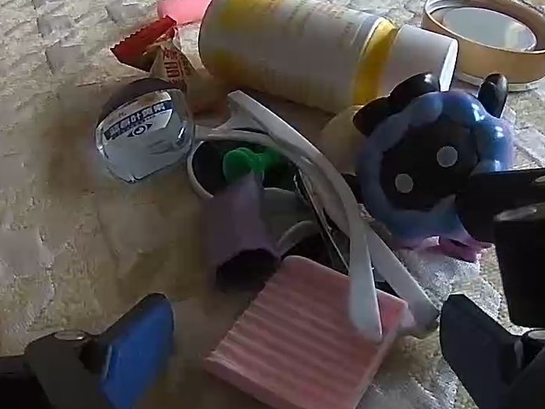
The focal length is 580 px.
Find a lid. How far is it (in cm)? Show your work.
Location: (418, 49)
Edge pixels: (386, 57), (454, 71)
Span in pixels = √((454 − 386)² + (71 − 57)²) = 69 px
Physical span ≈ 2.7 cm
Depth = focal length × physical span ÷ span in pixels = 580 × 2.7 ÷ 69 = 22.7 cm
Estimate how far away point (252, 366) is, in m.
0.14
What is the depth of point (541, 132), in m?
0.26
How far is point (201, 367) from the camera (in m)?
0.15
